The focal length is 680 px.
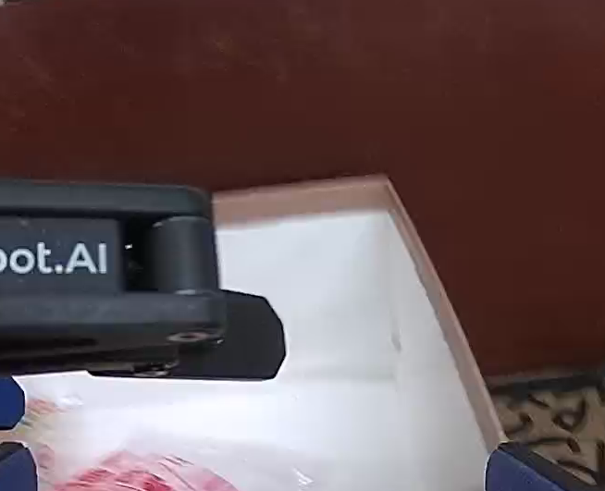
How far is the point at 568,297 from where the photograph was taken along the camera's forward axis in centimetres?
36.8

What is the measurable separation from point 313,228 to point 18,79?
16.1 centimetres

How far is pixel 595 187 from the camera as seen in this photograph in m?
0.34

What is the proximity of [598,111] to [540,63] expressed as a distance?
42 millimetres

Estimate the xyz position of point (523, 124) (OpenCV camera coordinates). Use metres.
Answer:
(0.111, -0.061, 0.331)

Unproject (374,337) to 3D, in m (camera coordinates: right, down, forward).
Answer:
(0.038, 0.048, 0.360)

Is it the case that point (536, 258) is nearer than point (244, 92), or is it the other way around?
point (244, 92)

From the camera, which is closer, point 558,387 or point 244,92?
point 244,92

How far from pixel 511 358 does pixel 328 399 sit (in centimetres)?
11.0

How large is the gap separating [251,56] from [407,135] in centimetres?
8.4

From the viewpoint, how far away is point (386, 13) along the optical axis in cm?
30.9

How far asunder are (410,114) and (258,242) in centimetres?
9.6

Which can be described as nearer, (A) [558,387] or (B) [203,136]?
(B) [203,136]

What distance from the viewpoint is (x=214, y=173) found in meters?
0.33

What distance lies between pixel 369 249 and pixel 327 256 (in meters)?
0.02

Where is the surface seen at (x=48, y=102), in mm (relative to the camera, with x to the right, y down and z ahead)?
(-122, -71, 315)

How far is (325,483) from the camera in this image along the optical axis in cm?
30.2

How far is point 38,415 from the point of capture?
34.9cm

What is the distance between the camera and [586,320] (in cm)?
37.5

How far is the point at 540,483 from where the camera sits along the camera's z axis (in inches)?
4.13

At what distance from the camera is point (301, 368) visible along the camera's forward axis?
370 mm
